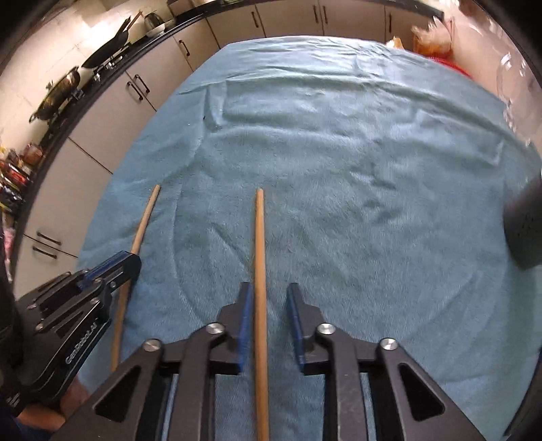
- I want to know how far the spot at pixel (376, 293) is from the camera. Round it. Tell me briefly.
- The spot at pixel (376, 293) sits 0.11 metres from the camera.
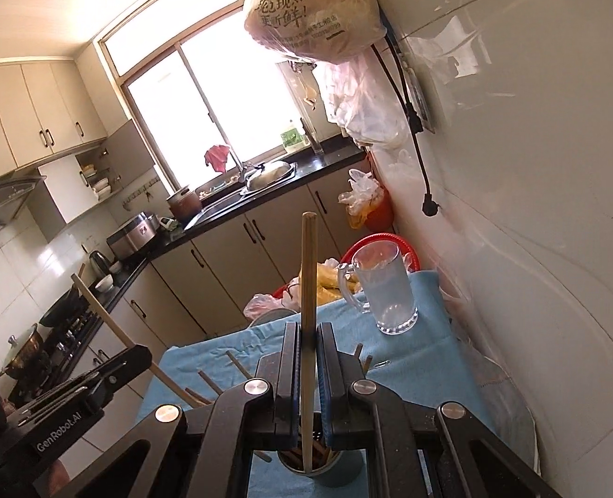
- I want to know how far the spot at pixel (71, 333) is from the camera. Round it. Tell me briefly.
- The spot at pixel (71, 333) sits 0.99 metres from the camera.
